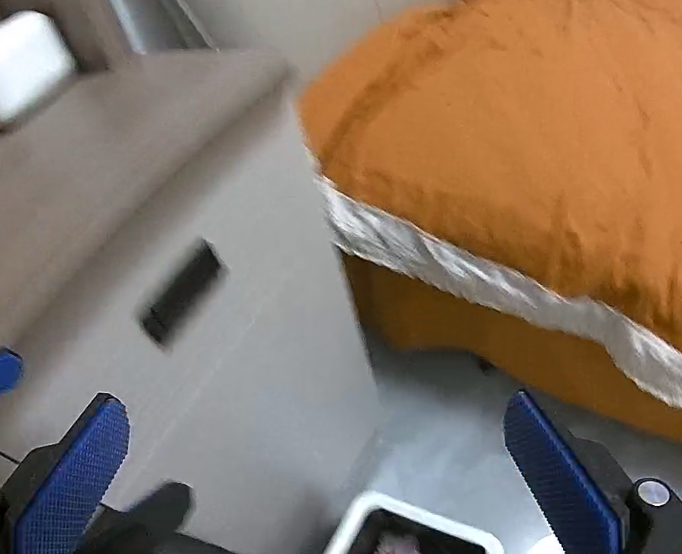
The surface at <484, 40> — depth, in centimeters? roughly 80.5 centimeters
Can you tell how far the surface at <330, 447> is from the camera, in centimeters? roughly 67.3 centimeters
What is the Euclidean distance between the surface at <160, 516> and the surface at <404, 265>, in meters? roughly 0.587 meters
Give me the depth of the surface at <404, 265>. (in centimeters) roughly 67.1 centimeters
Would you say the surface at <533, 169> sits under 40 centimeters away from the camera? no
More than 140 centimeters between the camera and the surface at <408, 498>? no
